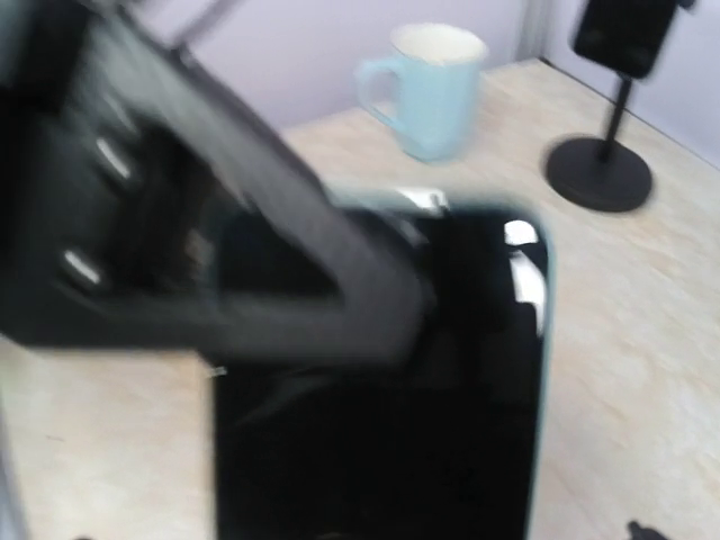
Depth-wise, pixel 586,68 or pixel 169,482: which comes first?
Pixel 169,482.

Judging by depth only, is pixel 363,212 nearer to the viewer than pixel 452,106?
Yes.

Quick check: how far is pixel 169,482 from pixel 55,288 (inches)?
~10.3 inches.

From this vantage point, how far off is pixel 79,142 (inches)?
~3.7 inches.

how far away is pixel 350,289 from the camera in this shot
Measure in inches.
~4.0 inches.

Camera-to-pixel 55,288 range (inches)?
~3.9 inches.

How far from pixel 363,212 is pixel 586,68 (inches)?
~28.3 inches.

